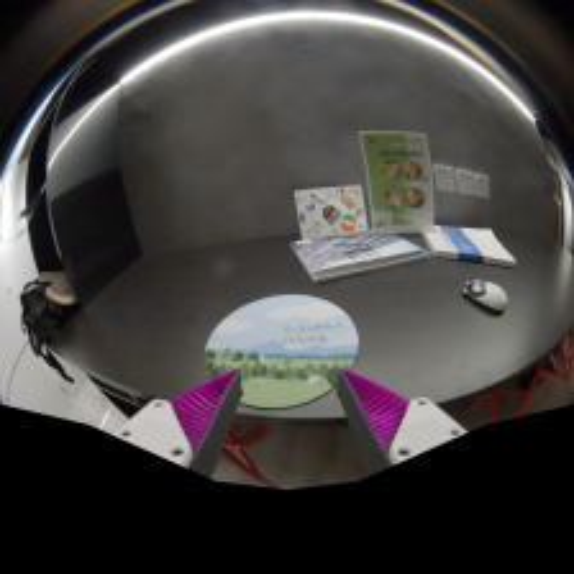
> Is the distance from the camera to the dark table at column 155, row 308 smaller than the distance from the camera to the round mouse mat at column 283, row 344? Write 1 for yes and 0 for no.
0
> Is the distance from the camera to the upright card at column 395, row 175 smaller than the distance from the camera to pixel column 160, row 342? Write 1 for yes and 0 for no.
0
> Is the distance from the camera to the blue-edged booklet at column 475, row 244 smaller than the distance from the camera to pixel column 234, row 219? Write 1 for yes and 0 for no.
1
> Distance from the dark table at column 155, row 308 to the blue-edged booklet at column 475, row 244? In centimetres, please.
Looks like 85.7 cm.
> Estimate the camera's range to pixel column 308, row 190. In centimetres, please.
Pixel column 308, row 190 sits about 62.1 cm away.
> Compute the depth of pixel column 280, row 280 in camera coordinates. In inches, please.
The camera is 18.8 in from pixel column 280, row 280.
